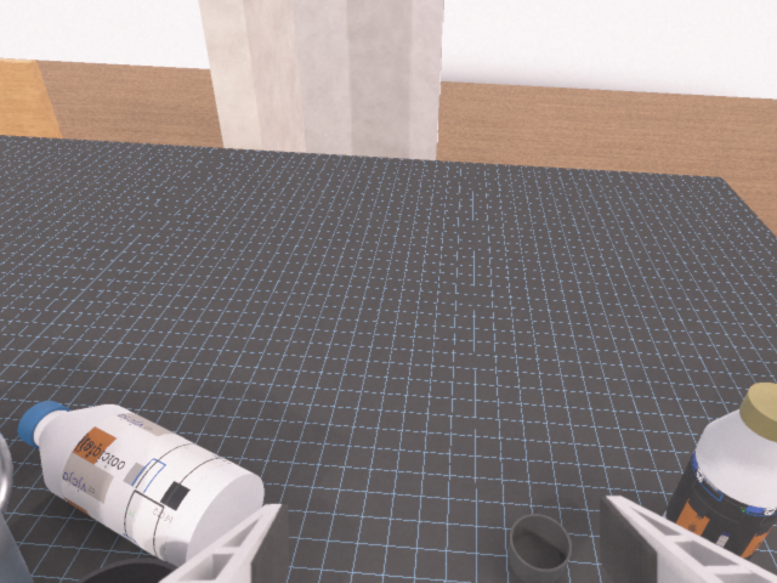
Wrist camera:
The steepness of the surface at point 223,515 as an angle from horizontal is 90°.
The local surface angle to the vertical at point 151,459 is 88°.
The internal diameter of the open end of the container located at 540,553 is 3.3 centimetres.
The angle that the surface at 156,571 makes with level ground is 86°.
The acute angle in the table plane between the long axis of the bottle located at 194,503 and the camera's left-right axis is 29°.
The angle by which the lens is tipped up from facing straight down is 55°.
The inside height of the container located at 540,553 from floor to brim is 1.8 centimetres.
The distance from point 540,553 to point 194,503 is 20.6 centimetres.
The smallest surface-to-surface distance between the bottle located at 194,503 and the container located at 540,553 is 15.3 centimetres.
